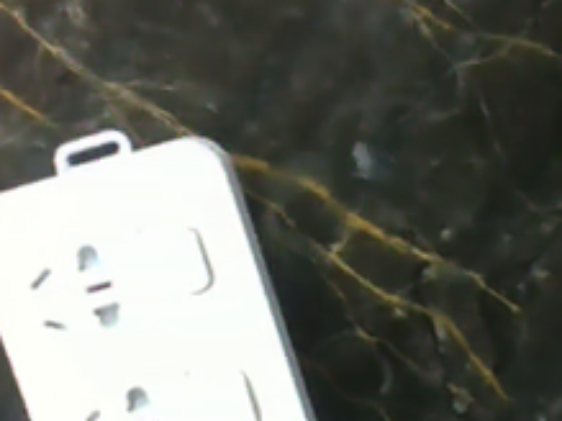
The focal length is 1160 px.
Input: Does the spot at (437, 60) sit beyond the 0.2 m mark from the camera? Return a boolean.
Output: true
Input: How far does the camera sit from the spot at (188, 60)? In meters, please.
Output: 0.348 m
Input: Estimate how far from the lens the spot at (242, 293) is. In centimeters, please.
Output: 32.2 cm
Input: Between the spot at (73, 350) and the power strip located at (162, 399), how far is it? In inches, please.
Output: 1.1 in
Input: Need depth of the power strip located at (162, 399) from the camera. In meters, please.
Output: 0.326 m
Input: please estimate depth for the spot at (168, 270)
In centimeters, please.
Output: 32.3 cm
